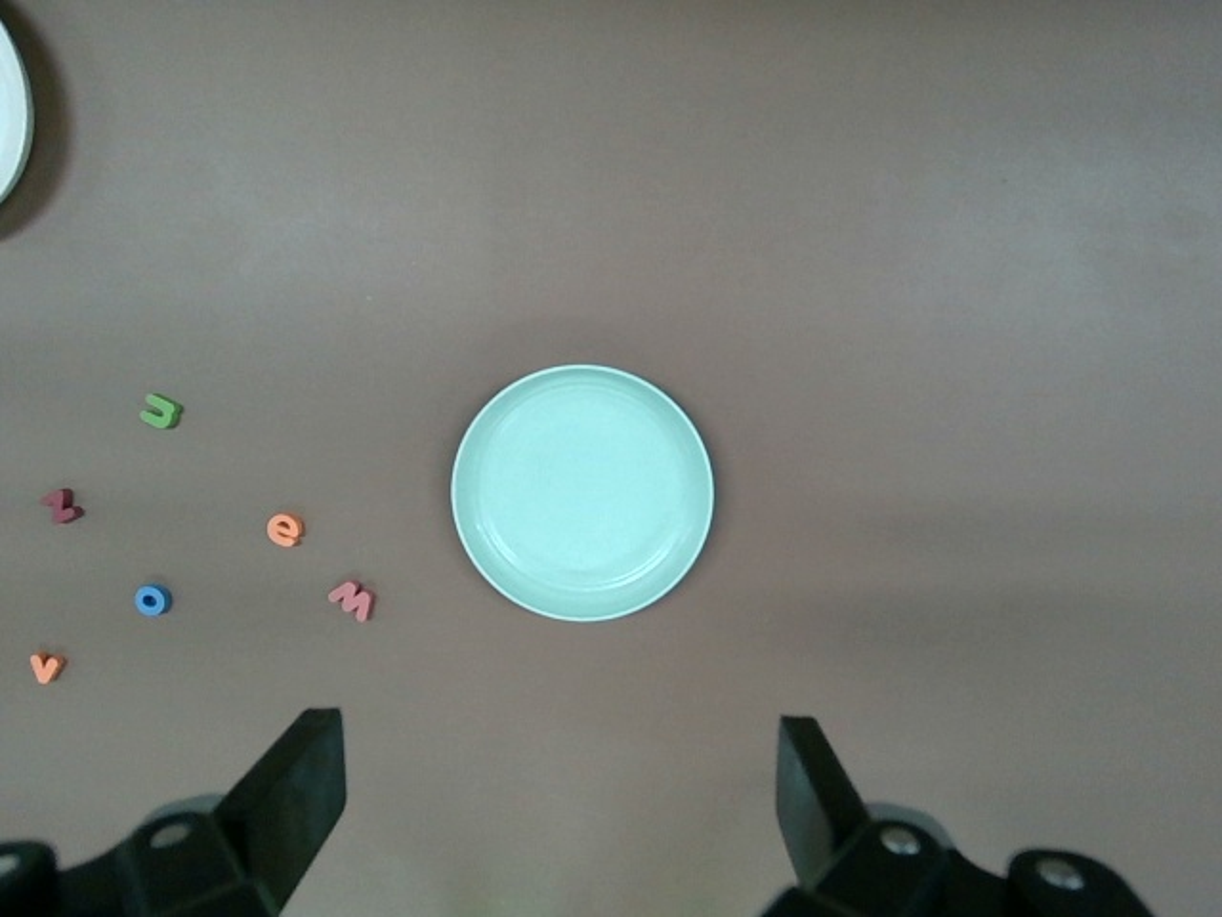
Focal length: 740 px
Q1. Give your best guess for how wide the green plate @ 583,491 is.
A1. 20.0 cm

